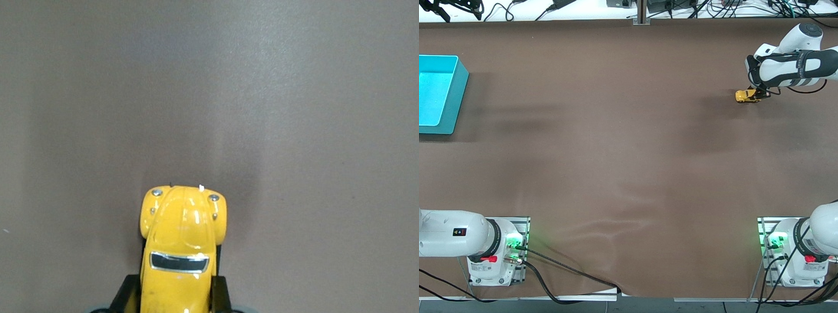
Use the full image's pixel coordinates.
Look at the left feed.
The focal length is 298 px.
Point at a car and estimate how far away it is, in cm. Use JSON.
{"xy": [178, 268], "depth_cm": 14.7}
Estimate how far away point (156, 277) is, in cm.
14.5
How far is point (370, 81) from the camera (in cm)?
17.8
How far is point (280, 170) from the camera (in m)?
0.18
